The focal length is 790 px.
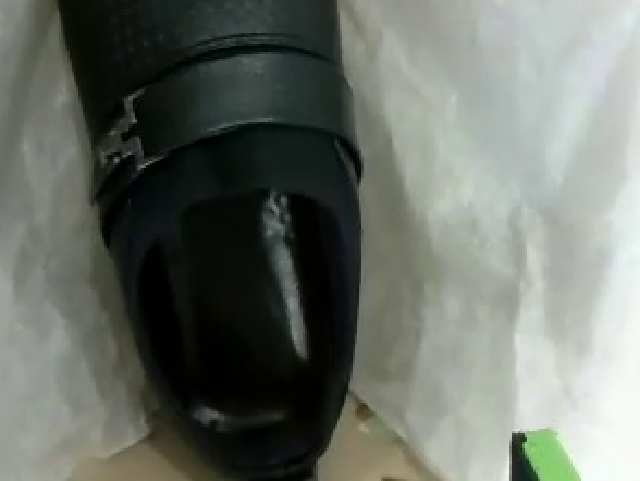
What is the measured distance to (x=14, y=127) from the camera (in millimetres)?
242

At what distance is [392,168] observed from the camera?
0.272 meters

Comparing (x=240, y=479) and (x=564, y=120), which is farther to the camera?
(x=240, y=479)

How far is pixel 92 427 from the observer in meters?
0.267

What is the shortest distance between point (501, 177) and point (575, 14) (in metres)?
0.059

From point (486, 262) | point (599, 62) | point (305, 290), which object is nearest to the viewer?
point (599, 62)

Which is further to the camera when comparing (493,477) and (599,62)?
(493,477)

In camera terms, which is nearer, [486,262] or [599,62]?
[599,62]

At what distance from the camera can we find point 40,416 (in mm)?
252

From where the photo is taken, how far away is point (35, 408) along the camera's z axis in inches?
9.87

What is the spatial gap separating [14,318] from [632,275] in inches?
7.70

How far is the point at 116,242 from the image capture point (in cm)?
22.4

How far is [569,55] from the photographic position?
8.36 inches

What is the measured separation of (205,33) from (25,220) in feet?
0.317

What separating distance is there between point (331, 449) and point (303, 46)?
148mm

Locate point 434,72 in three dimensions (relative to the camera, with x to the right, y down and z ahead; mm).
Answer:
(38, -54, 252)

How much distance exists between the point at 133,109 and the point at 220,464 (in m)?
0.112

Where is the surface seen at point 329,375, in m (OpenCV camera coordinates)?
(0.003, 0.041, 0.239)

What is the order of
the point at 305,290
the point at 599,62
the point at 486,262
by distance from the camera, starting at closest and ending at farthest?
the point at 599,62 < the point at 305,290 < the point at 486,262

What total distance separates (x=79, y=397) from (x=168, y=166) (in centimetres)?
10.1

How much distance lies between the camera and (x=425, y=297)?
0.890 feet

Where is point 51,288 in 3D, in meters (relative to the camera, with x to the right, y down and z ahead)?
(-0.093, 0.017, 0.262)

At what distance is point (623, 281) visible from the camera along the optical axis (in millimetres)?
220
